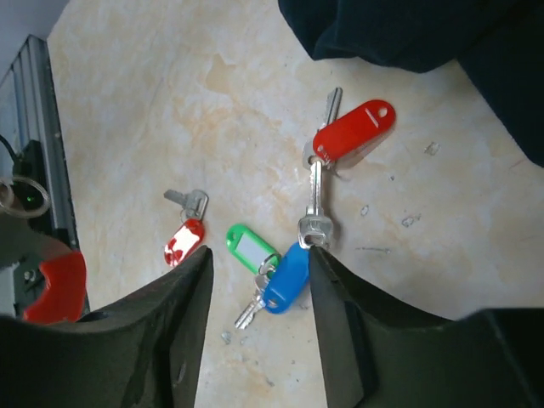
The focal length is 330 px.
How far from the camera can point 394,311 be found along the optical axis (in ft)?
0.248

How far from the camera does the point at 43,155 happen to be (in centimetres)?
44.0

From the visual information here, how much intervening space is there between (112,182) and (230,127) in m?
0.162

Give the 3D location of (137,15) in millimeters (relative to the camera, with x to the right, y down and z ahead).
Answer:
(-145, -206, 356)

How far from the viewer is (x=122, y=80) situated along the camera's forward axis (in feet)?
1.164

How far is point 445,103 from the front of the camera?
0.554 ft

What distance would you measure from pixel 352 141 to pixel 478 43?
8.2cm

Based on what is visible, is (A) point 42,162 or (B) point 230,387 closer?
(B) point 230,387

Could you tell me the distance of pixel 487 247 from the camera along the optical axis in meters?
0.151

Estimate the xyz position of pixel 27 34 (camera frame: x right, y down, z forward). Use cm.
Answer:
(-39.9, -28.2, 53.9)

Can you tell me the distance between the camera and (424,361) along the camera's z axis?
49mm

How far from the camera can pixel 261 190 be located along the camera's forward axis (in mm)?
230

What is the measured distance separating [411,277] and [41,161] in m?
0.476

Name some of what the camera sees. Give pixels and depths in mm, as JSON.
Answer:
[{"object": "blue key", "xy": [288, 275], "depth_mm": 197}, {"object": "green key", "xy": [251, 246], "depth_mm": 225}, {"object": "red-and-white key", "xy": [183, 242], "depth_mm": 263}, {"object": "red key", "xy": [353, 127], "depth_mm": 191}]

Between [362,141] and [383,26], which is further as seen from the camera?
[362,141]

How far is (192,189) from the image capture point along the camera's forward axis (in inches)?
10.62

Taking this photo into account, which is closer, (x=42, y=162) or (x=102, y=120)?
(x=102, y=120)

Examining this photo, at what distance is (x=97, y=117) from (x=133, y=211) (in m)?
0.142
